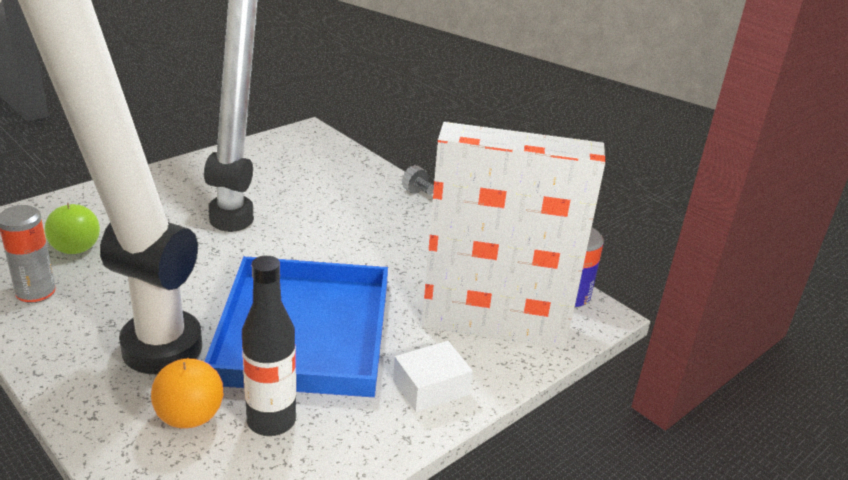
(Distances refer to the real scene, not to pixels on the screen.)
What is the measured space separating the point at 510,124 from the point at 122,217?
2880mm

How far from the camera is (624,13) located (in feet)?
13.288

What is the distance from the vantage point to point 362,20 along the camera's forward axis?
4712mm

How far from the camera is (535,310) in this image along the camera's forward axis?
115.3 centimetres

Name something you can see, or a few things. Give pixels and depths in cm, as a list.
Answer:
- box (509, 232): 109.3 cm
- bolt (417, 181): 149.6 cm

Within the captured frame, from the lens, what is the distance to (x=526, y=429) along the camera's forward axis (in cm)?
215.3

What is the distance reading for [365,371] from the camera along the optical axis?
1108mm

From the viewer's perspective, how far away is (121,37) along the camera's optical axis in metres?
4.232

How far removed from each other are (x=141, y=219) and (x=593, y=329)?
64.5cm

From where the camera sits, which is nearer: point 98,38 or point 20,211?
point 98,38

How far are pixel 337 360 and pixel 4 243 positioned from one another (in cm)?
47.4

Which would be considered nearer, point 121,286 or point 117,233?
point 117,233

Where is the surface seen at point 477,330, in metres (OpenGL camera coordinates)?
(0.075, -0.128, -1.186)

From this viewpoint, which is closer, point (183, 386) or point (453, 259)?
point (183, 386)

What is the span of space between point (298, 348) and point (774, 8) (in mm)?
1133

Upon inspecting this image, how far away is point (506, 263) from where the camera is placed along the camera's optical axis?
1.119m

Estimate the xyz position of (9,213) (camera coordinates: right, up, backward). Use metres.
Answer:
(-0.554, 0.035, -1.125)

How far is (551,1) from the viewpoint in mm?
4233
